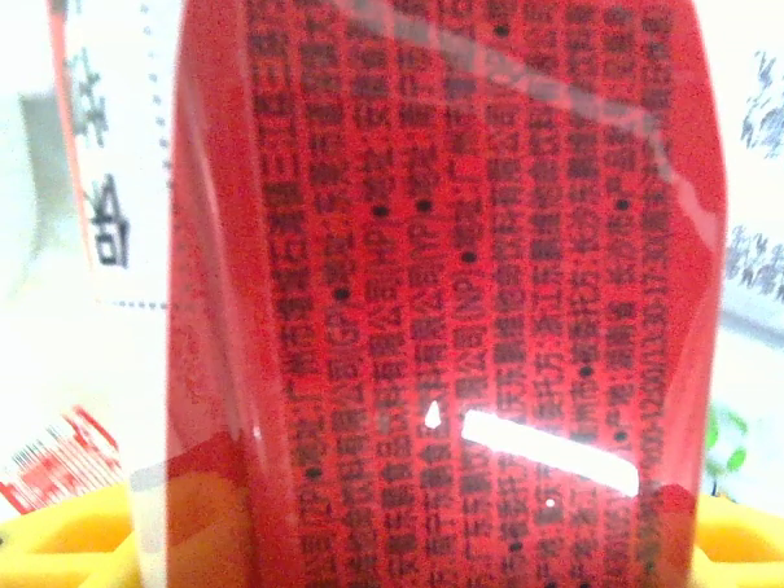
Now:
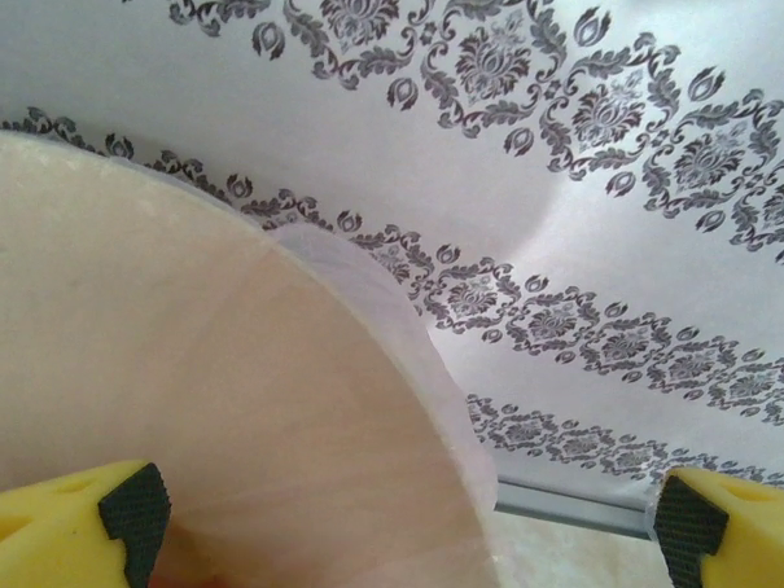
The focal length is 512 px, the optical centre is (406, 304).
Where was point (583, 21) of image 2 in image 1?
out of view
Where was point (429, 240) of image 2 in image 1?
out of view
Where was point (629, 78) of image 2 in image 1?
out of view
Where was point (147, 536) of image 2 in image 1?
on the gripper
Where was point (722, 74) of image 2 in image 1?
out of view
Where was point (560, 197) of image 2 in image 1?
out of view
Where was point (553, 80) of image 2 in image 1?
out of view
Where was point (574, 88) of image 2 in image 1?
out of view
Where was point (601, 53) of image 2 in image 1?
out of view
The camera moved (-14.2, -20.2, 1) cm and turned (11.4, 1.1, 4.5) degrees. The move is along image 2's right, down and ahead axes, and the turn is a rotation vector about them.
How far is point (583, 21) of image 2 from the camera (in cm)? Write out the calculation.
Match in image 1: out of view, so can't triangulate
Estimated depth ≈ 20.3 cm
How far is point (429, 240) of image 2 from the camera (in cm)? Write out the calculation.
Match in image 1: out of view, so can't triangulate
Estimated depth ≈ 29.0 cm
